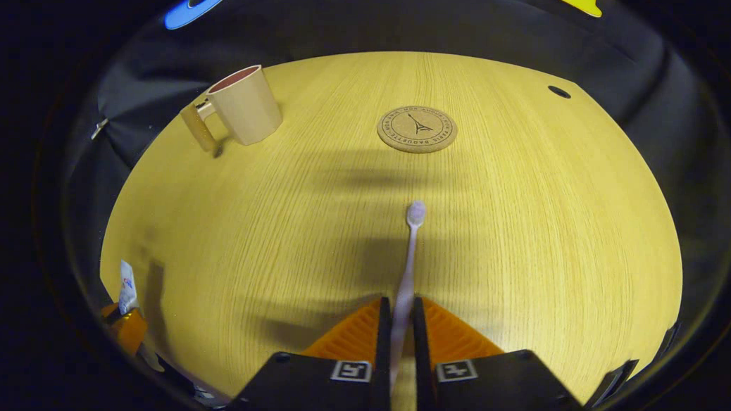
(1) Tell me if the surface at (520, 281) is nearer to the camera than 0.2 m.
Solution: yes
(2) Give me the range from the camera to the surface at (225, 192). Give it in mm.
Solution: 231
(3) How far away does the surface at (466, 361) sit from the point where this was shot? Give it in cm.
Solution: 6.1
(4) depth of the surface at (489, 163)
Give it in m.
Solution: 0.205
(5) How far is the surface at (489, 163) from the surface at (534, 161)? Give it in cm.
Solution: 6.3
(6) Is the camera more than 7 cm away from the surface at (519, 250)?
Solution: yes
